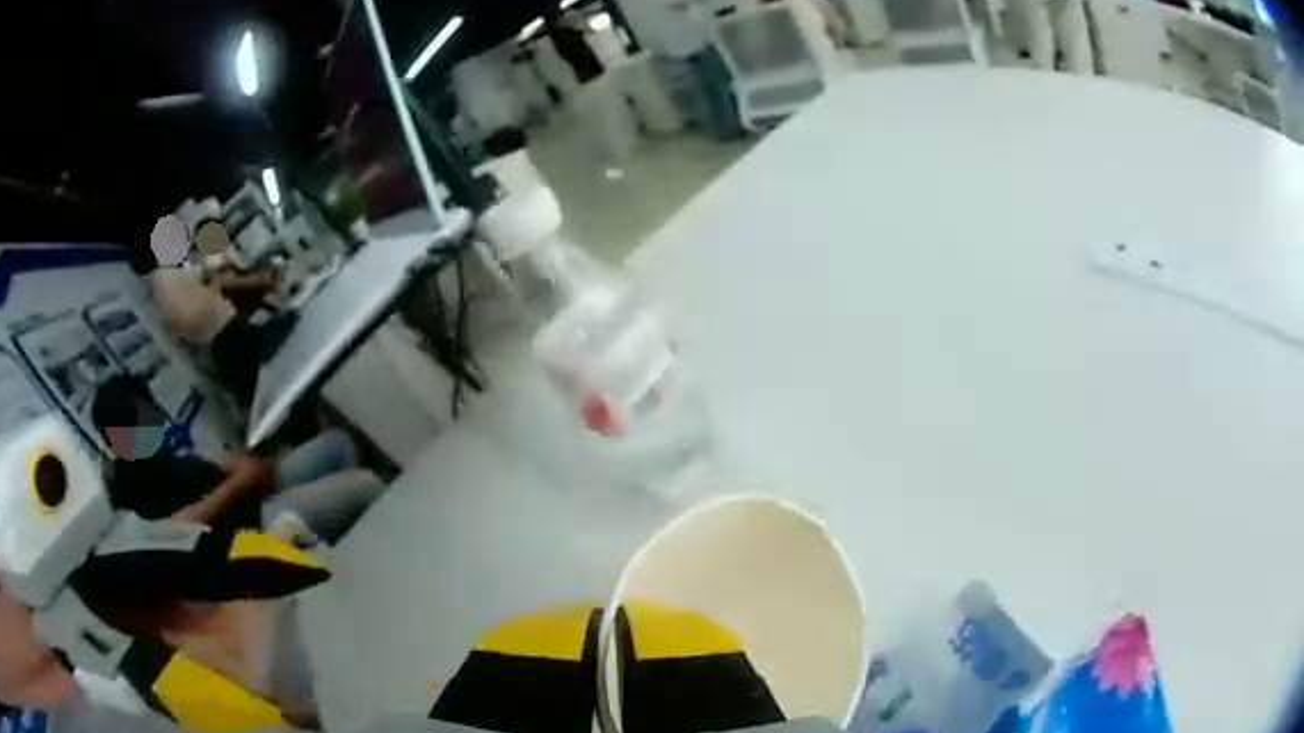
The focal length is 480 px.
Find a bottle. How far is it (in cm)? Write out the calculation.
Location: (601, 341)
Endpoints: (547, 376), (648, 301)
Size in the image = √((648 - 547)² + (376 - 301)²) = 126 px
Physical size ≈ 5.4 cm
Depth = focal length × physical size / size in the image = 480 × 5.4 / 126 = 20.6 cm
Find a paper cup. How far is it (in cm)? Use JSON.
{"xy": [752, 562], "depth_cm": 11.6}
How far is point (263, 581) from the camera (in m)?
0.16
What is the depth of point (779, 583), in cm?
11.4
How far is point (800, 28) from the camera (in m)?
1.43
